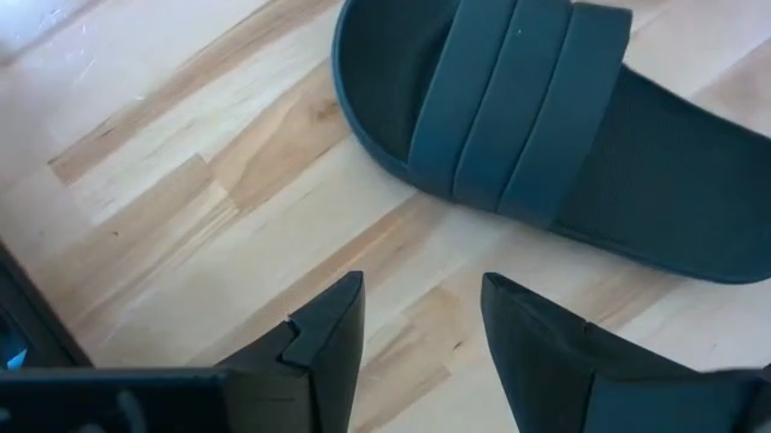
(1) Quick one: in the hand's frame, is the dark slide located at [499, 108] up or down from the tool line, and how far?
1: down by 0.044 m
2: up by 0.044 m
Solution: 2
(2) Side of the dark slide located at [499, 108] with respect to the end effector: left or right?
1: right
2: left
Solution: 1
(3) How far does the dark slide located at [499, 108] lie from the point of view of this shot?
1: 0.071 m
2: 0.153 m
3: 0.033 m
Solution: 2
